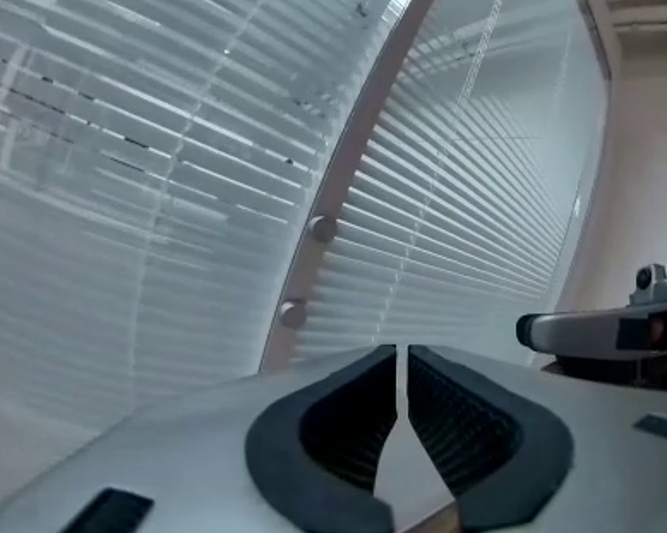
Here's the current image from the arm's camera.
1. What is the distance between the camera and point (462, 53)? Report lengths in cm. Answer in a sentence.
The depth of point (462, 53) is 31.2 cm.
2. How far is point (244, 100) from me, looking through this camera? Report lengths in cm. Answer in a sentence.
The estimated depth of point (244, 100) from the camera is 24.0 cm.
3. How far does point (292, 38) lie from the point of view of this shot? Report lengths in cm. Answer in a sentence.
The range from the camera to point (292, 38) is 22.8 cm.
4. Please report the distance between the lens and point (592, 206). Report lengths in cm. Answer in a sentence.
The camera is separated from point (592, 206) by 79.4 cm.
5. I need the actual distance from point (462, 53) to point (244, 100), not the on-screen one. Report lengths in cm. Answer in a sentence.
The actual distance between point (462, 53) and point (244, 100) is close to 37.1 cm.
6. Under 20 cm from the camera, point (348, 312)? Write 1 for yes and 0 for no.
0
